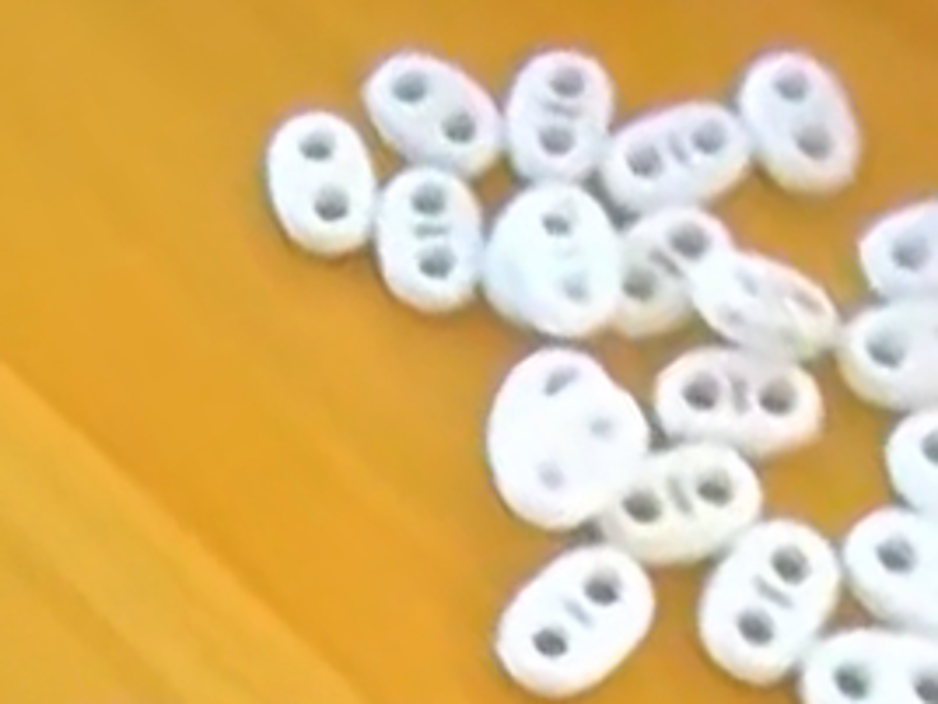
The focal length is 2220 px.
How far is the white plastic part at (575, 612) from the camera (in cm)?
29.5
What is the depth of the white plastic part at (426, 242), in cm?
32.2
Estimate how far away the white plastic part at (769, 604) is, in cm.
29.6
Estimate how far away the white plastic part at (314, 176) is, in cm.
32.6
